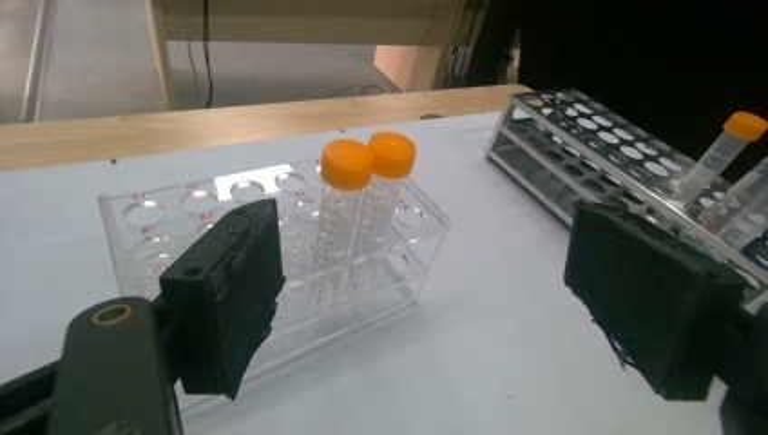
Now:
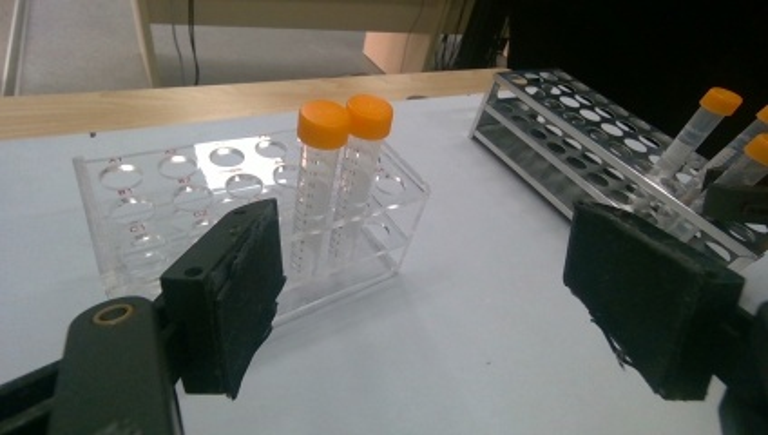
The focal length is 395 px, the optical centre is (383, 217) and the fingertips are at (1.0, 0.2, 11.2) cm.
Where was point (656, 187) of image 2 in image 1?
[676, 211]
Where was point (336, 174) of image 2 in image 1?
[358, 213]
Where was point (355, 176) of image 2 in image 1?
[377, 212]
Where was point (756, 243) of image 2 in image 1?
out of view
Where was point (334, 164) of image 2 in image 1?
[356, 203]
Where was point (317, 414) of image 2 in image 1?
out of view
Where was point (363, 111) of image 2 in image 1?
[385, 150]
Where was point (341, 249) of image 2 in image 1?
[360, 281]
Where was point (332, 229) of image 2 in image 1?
[352, 264]
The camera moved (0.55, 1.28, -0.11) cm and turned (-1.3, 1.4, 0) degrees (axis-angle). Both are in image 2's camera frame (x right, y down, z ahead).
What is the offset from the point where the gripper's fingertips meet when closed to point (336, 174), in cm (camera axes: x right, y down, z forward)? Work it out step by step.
In image 1: (358, 213)
Lens distortion: small
Corrected for the turn = (358, 213) rotated by (1.3, -1.4, 0) degrees = (348, 204)
Shift in y = 204 - 174 = 30 px
Pixels from centre = 204 - 217 = -13 px
Depth = (focal length × move down - pixels from centre × move ahead) / shift = (395 × 1.28 - (-13) × (-0.11)) / 30 = (505.6 - 1.43) / 30 = 504.17 / 30 = 16.8 cm
Right of the camera = (x - centre x) × depth / focal length = (336 - 383) × 16.8 / 395 = -2.0 cm
Down from the camera = (y - centre y) × depth / focal length = (174 - 217) × 16.8 / 395 = -1.8 cm
Offset = (right, down, depth) - fingertips = (-2.0, -1.8, 16.8) - (1.0, 0.2, 11.2) = (-3.0, -2.0, 5.6) cm
Between the fingers? no
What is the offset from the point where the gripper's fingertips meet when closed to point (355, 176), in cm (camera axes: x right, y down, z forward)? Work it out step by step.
In image 1: (377, 212)
Lens distortion: small
Corrected for the turn = (377, 212) rotated by (1.3, -1.4, 0) degrees = (367, 203)
Shift in y = 203 - 176 = 27 px
Pixels from centre = 203 - 217 = -14 px
Depth = (focal length × move down - pixels from centre × move ahead) / shift = (395 × 1.28 - (-14) × (-0.11)) / 27 = (505.6 - 1.54) / 27 = 504.06 / 27 = 18.7 cm
Right of the camera = (x - centre x) × depth / focal length = (355 - 383) × 18.7 / 395 = -1.3 cm
Down from the camera = (y - centre y) × depth / focal length = (176 - 217) × 18.7 / 395 = -1.9 cm
Offset = (right, down, depth) - fingertips = (-1.3, -1.9, 18.7) - (1.0, 0.2, 11.2) = (-2.3, -2.1, 7.5) cm
Between the fingers? no
